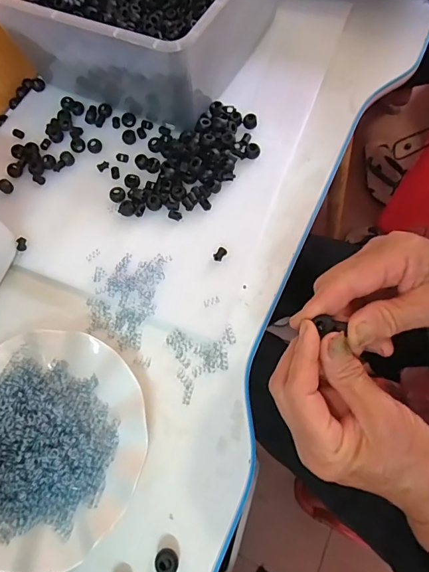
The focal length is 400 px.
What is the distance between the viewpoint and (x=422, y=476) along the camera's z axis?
25.2cm

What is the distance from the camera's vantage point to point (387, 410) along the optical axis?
0.845 ft

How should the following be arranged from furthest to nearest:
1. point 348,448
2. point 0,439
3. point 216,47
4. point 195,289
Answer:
point 216,47
point 195,289
point 0,439
point 348,448

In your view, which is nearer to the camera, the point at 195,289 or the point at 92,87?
the point at 195,289

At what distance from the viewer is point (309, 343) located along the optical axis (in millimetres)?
267

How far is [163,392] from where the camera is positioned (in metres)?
0.38

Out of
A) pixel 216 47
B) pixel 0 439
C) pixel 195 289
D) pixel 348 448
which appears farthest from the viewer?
pixel 216 47

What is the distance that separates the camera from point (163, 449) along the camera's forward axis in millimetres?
358

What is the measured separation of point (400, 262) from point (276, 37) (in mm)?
424

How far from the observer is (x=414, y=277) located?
0.27 meters

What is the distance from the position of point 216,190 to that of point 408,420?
0.930 feet

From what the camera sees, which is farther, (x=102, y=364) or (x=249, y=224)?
(x=249, y=224)

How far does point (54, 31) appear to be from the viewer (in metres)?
0.39

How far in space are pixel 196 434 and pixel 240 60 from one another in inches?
17.80

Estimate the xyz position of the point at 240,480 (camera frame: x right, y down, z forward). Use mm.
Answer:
(20, 160, 350)

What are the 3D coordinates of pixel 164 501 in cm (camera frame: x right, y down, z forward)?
(-4.3, 17.6, 34.4)

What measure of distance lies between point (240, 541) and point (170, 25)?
0.95m

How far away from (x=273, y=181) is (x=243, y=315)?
0.16 m

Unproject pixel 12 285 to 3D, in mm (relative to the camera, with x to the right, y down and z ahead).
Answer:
(-221, -2, 429)

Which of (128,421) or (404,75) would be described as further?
(404,75)

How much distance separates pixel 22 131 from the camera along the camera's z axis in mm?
493

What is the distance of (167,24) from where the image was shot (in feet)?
1.60

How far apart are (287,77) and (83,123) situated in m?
0.27
